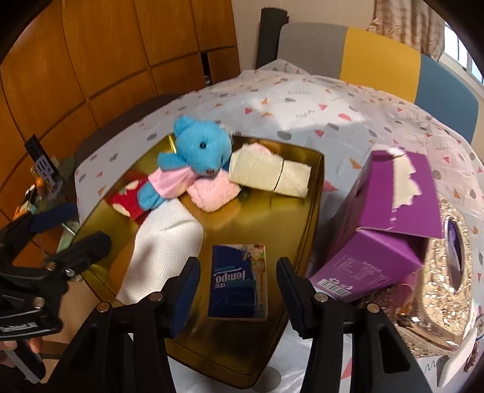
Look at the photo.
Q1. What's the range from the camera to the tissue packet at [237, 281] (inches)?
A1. Approximately 6.3 in.

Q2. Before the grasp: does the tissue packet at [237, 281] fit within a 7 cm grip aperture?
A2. yes

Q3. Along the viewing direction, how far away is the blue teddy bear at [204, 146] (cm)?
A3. Depth: 20.2 cm.

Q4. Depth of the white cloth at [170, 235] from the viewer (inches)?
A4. 8.3 in or so.

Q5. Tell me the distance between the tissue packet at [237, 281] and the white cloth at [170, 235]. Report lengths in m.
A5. Looks like 0.102 m.

